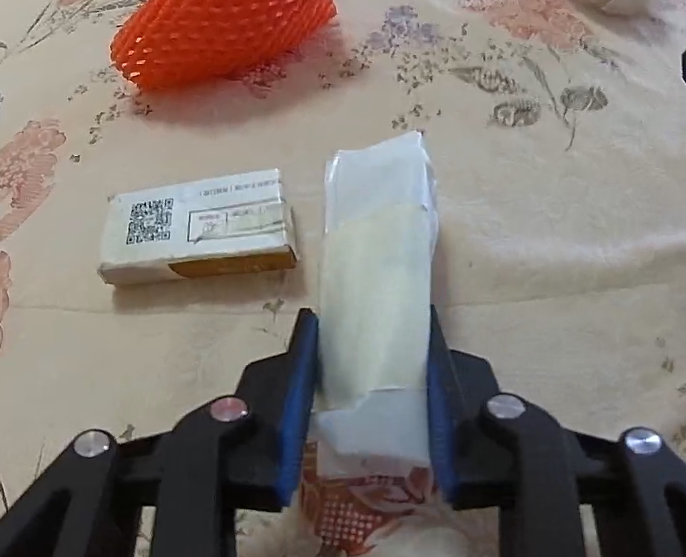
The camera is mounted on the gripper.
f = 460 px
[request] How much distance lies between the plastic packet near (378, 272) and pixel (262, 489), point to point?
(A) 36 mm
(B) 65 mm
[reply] B
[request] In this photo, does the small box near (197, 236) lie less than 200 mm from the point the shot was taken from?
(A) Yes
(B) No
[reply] A
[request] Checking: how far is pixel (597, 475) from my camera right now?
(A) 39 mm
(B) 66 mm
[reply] B
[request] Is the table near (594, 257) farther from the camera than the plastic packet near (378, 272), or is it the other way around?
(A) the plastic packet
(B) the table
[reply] B
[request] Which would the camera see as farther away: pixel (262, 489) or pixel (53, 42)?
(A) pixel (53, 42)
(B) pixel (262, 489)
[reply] A
